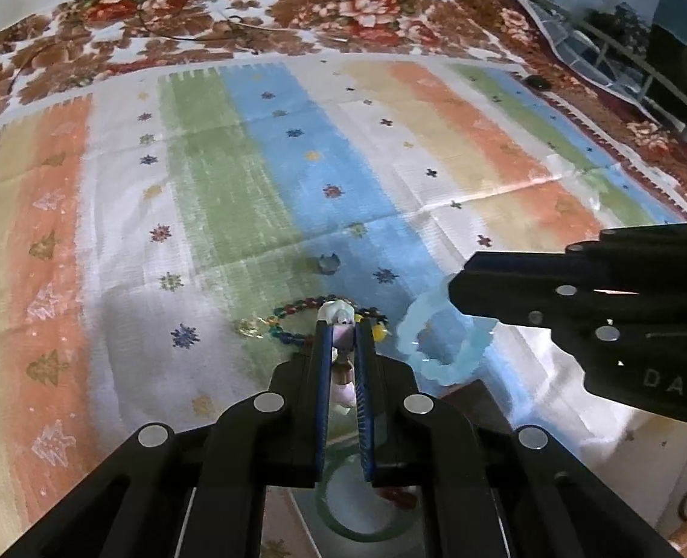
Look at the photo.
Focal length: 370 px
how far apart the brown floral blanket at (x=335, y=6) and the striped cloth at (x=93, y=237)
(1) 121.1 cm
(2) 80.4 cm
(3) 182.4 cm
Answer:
2
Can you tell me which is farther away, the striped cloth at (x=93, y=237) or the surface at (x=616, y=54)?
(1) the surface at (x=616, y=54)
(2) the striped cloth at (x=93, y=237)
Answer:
1
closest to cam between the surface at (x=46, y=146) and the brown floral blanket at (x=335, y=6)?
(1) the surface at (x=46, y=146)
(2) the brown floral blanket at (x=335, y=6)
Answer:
1
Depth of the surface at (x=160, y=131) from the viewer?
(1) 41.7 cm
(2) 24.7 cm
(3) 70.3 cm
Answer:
1
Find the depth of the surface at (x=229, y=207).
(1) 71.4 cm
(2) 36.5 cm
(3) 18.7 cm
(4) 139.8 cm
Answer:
2
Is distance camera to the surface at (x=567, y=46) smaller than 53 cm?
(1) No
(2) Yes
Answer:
1
